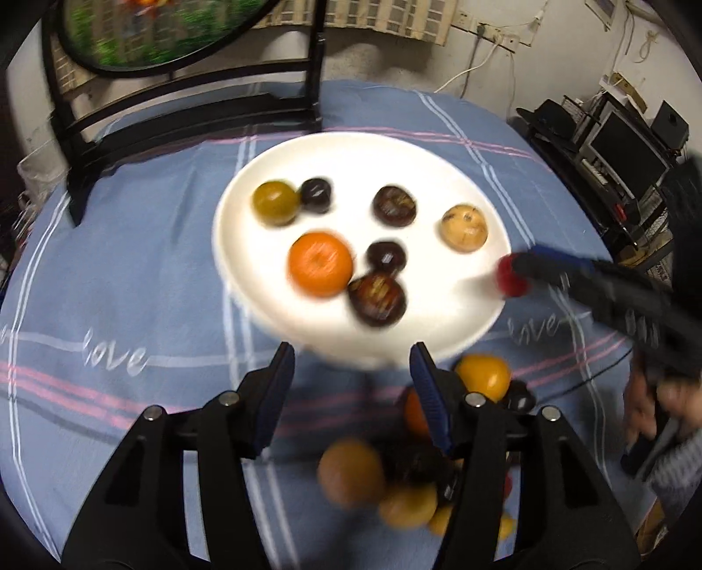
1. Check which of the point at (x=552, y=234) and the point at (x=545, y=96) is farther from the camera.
The point at (x=545, y=96)
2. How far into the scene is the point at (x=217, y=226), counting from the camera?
Approximately 18.3 cm
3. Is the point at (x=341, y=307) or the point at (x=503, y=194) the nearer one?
The point at (x=341, y=307)
